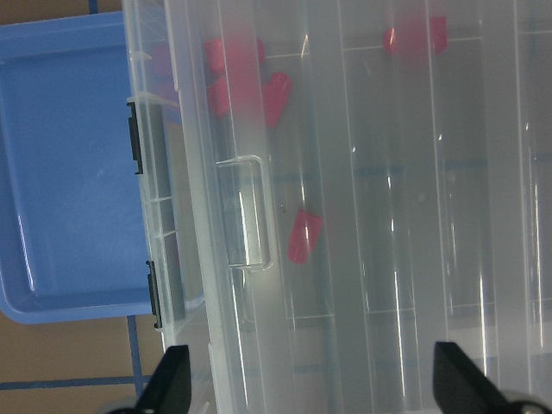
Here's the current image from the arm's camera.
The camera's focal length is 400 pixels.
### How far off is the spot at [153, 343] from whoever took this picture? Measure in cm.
The estimated depth of the spot at [153, 343] from the camera is 49.6 centimeters.

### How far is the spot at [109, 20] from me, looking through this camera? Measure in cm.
From the viewpoint of this photo, the spot at [109, 20] is 44.2 centimeters away.

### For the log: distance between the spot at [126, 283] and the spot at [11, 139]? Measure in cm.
The vector from the spot at [126, 283] to the spot at [11, 139] has a length of 21.6 centimeters.

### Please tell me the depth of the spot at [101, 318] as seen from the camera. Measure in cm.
The estimated depth of the spot at [101, 318] from the camera is 49.2 centimeters.

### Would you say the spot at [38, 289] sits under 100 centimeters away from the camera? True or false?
true

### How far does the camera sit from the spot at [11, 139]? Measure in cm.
From where the picture was taken, the spot at [11, 139] is about 46.9 centimeters away.

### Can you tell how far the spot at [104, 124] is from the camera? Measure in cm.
In this image, the depth of the spot at [104, 124] is roughly 46.4 centimeters.

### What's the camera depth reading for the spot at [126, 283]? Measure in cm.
The z-distance from the camera to the spot at [126, 283] is 48.5 centimeters.

